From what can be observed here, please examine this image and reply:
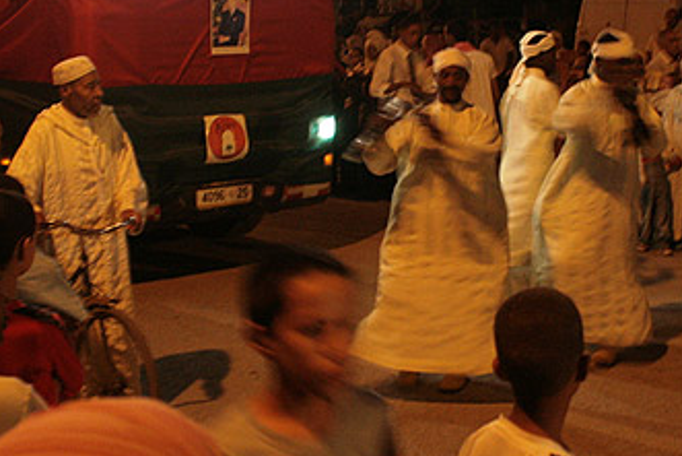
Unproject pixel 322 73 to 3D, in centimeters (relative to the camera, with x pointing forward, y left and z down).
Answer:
(1044, 16, -139)

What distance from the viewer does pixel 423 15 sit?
68.5ft

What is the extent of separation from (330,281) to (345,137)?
11769 mm

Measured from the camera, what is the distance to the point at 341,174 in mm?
15063

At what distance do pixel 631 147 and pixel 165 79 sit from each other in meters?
3.80

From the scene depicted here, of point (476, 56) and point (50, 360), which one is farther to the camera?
point (476, 56)

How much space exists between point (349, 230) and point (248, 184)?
2.41 metres

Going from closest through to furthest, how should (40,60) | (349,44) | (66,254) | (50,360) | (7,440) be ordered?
(7,440) → (50,360) → (66,254) → (40,60) → (349,44)

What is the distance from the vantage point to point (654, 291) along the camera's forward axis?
9.32 m

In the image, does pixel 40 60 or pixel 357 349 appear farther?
pixel 40 60

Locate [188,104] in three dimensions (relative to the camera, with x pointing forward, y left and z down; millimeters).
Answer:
(9388, 1218, -993)

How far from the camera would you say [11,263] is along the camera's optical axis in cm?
372

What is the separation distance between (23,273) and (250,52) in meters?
6.10

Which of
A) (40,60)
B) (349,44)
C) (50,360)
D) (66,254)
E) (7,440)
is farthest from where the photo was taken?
(349,44)

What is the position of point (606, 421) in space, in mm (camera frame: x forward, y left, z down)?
(6324, -1450, 1055)

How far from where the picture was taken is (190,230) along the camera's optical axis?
38.5 feet

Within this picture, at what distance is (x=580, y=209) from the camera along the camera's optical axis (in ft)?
24.3

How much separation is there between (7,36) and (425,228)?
3.81m

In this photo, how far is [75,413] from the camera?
48.8 inches

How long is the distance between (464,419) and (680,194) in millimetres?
5158

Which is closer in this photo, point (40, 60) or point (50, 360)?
point (50, 360)

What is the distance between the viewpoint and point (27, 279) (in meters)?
4.37

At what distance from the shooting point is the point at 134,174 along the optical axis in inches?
260
